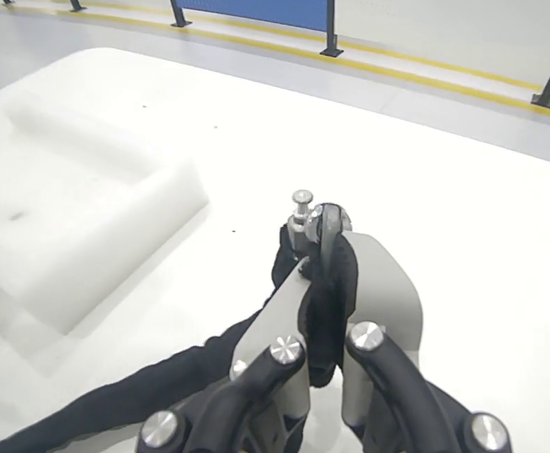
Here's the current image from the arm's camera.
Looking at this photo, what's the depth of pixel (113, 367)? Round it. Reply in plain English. Looks like 22 cm.
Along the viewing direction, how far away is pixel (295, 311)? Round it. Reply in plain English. About 10 cm from the camera.
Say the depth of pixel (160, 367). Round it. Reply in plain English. 20 cm, roughly.
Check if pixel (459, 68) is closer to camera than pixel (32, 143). no
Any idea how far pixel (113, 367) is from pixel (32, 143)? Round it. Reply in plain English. ~28 cm
